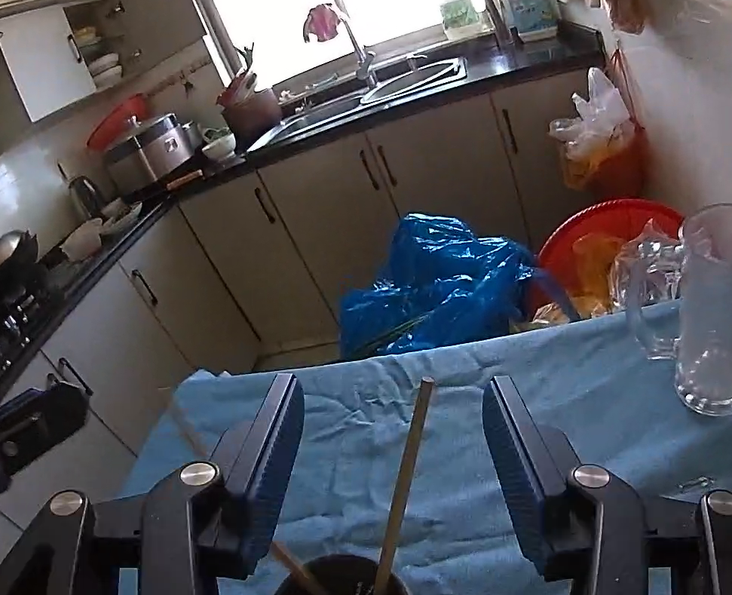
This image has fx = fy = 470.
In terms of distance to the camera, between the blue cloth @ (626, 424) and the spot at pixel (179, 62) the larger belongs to the spot at pixel (179, 62).
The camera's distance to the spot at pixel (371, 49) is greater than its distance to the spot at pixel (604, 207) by 90.9 cm.
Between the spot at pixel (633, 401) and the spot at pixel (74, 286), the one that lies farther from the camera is the spot at pixel (74, 286).
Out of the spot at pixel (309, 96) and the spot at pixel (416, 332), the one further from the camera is the spot at pixel (309, 96).
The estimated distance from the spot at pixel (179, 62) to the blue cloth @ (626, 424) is 205.6 cm.
